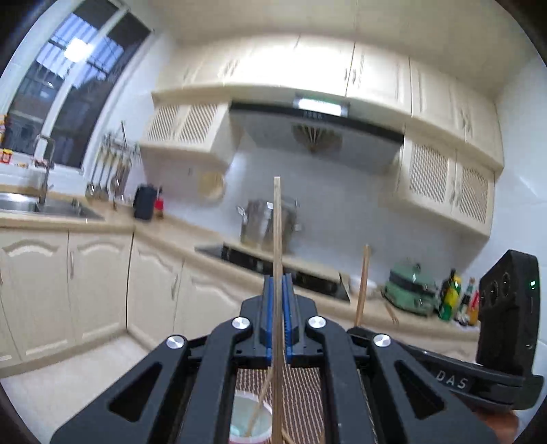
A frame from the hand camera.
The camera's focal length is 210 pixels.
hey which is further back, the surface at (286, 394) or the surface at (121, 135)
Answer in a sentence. In terms of distance to the camera, between the surface at (286, 394) and the surface at (121, 135) the larger belongs to the surface at (121, 135).
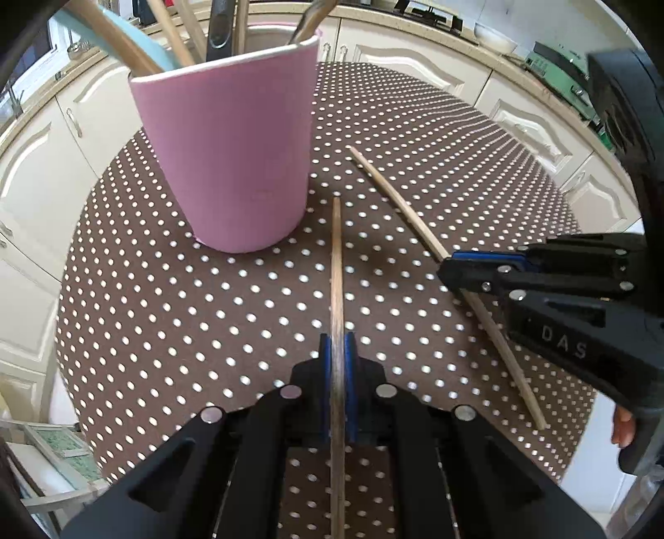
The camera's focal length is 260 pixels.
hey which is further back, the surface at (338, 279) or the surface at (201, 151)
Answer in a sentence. In terms of distance to the camera, between the surface at (338, 279) and the surface at (201, 151) the larger belongs to the surface at (338, 279).
